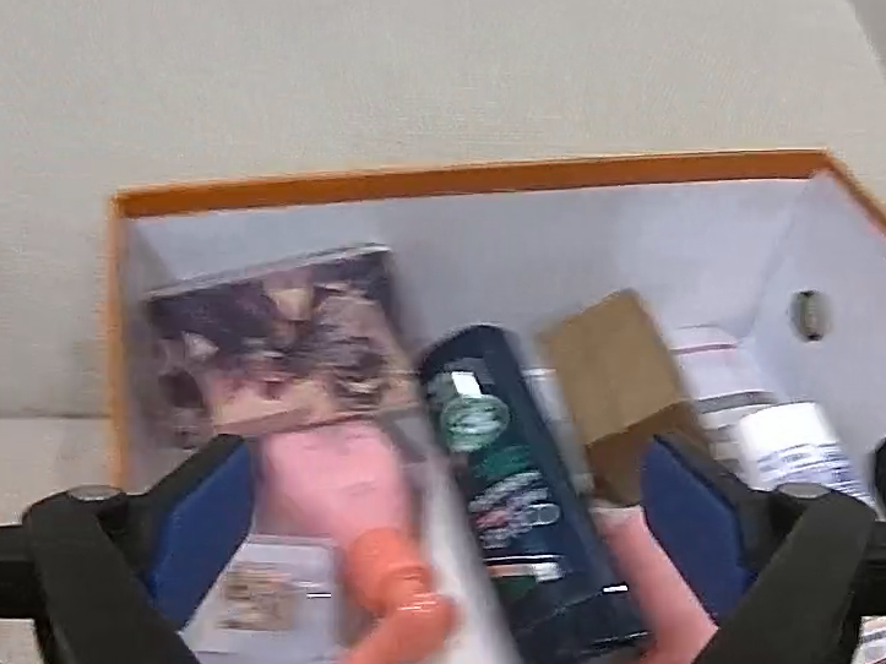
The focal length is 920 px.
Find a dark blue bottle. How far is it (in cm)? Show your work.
Pixel: (527, 509)
Edge pixels: (471, 529), (577, 486)
Size in the image = sqrt((577 - 471)**2 + (529 - 486)**2) = 114 px
Real size ~ 3.5 cm
Distance from the camera = focal length * real size / size in the image = 920 * 3.5 / 114 = 28.2 cm
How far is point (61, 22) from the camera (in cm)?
38.9
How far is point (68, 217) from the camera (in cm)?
35.0
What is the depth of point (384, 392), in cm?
30.8
